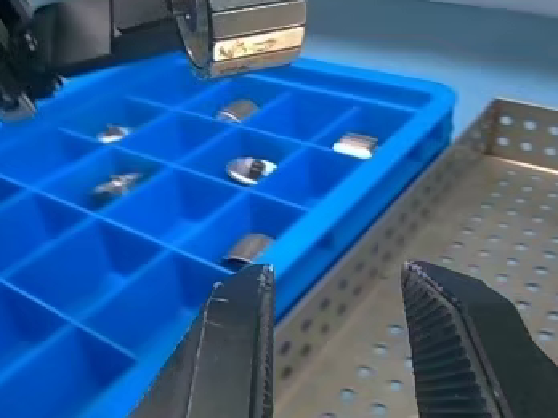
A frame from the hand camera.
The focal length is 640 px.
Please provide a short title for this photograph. Robotic Gripper Above Sorted Parts
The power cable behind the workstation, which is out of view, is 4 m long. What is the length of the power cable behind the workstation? The power cable is 4 m long.
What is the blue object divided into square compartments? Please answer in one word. Tray
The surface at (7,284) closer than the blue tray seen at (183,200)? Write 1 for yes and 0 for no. 1
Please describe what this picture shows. The picture shows the dark jaws of a gripper near a blue compartmented tray holding small metallic parts, beside a perforated metal tray.
